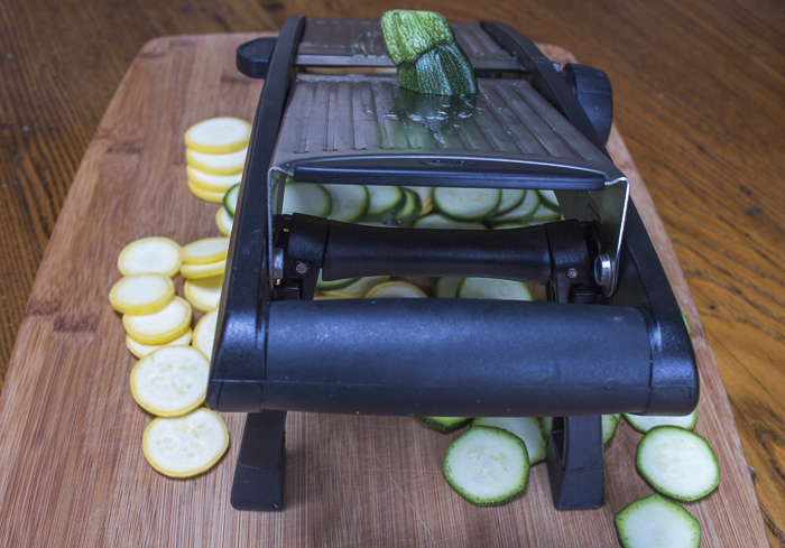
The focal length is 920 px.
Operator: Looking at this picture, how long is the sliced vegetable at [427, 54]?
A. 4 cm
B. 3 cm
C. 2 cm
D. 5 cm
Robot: D
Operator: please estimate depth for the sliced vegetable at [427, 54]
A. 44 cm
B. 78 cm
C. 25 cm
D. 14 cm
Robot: A
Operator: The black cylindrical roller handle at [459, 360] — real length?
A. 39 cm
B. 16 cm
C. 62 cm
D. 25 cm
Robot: B
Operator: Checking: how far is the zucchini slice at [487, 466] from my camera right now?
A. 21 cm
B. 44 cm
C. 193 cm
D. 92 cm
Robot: B
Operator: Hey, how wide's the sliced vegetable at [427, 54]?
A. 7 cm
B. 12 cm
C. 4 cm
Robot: C
